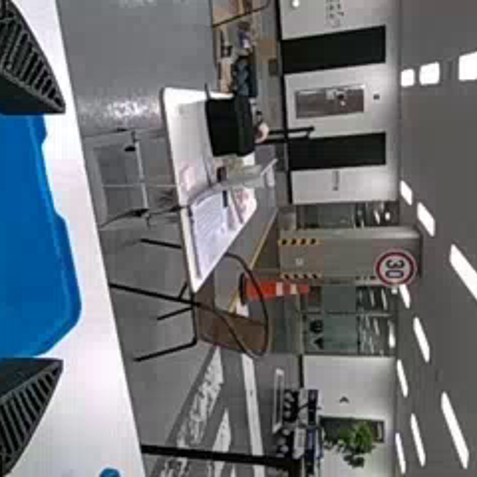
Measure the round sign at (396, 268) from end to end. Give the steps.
Actual size ~ 44.4 cm
Opposite edges: (376, 268), (416, 268)
Size in pixels = 416 - 376 = 40 px
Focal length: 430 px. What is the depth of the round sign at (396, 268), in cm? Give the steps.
Distance from the camera = focal length * actual size / size in pixels = 430 * 44.4 / 40 = 477.3 cm
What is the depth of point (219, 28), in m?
4.610
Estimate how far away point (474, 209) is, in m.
4.908
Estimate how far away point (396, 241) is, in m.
7.817
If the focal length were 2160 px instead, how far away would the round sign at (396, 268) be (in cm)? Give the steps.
Distance from the camera = focal length * actual size / size in pixels = 2160 * 44.4 / 40 = 2397.6 cm
